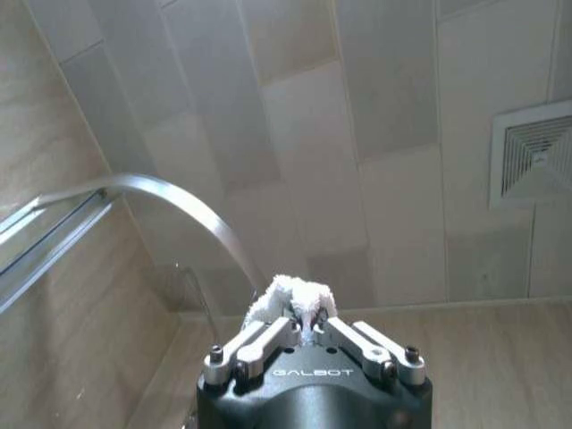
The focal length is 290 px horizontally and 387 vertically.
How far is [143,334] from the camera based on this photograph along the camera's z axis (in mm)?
1550

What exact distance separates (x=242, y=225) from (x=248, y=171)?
8.79 inches

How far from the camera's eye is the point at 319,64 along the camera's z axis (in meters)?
1.037

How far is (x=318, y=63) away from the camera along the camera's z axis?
3.400 ft

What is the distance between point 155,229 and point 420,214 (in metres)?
1.294

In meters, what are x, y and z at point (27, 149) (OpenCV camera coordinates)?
(-1.065, -0.214, 1.181)

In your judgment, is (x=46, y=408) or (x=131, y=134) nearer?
(x=46, y=408)

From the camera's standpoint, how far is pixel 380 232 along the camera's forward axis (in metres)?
1.242

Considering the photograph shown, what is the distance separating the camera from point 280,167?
1236 mm

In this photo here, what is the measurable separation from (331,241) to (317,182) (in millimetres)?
224

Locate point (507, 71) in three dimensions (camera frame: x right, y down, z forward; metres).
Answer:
(0.686, -0.350, 0.905)

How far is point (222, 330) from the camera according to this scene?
1631 millimetres

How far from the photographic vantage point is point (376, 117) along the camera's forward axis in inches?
41.76

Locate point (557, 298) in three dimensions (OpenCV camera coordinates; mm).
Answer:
(1087, 240, 1169)

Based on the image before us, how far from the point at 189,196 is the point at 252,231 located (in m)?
0.489

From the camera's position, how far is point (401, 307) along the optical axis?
4.497 feet

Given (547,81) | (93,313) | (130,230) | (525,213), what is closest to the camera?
(547,81)

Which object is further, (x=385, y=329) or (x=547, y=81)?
(x=385, y=329)

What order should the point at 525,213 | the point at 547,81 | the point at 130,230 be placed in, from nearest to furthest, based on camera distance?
1. the point at 547,81
2. the point at 525,213
3. the point at 130,230

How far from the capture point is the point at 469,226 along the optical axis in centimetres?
113.5

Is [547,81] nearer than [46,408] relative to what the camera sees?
Yes

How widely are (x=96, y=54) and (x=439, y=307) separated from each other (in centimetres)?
170.3

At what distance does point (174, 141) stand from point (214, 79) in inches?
12.34
